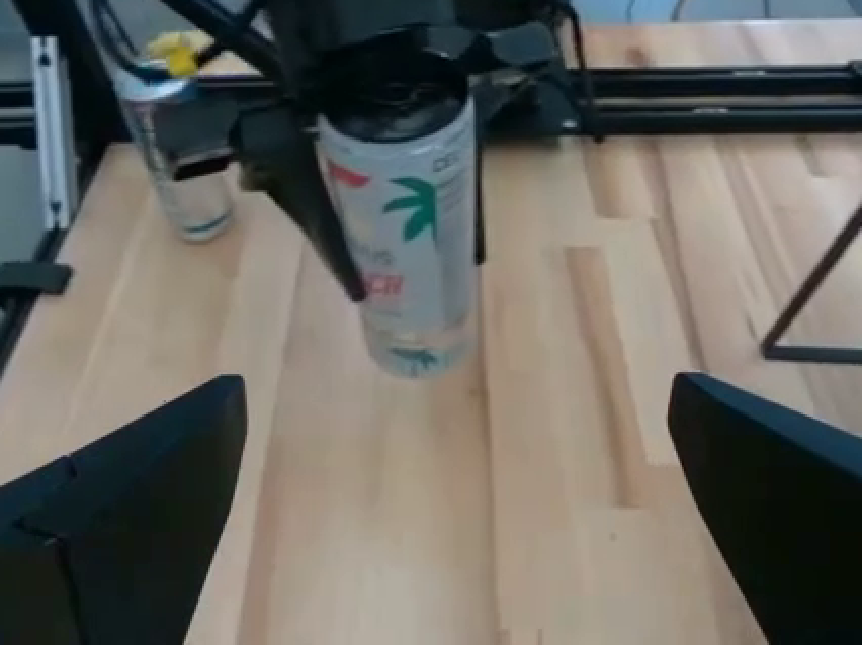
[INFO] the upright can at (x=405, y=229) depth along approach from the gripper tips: 6.0in.
